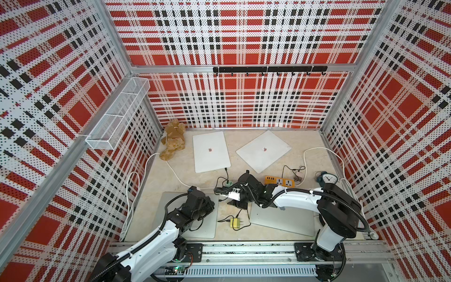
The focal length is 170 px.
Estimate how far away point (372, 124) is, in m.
0.838
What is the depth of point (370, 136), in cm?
85.5
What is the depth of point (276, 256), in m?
0.743
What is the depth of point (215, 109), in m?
1.161
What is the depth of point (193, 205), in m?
0.652
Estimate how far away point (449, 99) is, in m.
0.540
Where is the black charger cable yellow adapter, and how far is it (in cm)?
(235, 223), 80.9 cm
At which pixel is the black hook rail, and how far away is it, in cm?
(277, 70), 90.6 cm
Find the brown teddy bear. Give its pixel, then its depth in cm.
(174, 140), 97.1 cm
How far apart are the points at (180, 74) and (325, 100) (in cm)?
90.6
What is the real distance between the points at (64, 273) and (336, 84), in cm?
146.6
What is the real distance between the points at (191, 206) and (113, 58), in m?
0.775
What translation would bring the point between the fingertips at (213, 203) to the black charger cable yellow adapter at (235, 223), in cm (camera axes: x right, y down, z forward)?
10.7, 7.4, -5.5
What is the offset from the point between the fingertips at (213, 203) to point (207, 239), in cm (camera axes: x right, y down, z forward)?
-2.0, 14.1, -7.6
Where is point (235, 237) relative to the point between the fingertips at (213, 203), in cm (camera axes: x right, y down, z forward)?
11.0, 13.5, -6.9
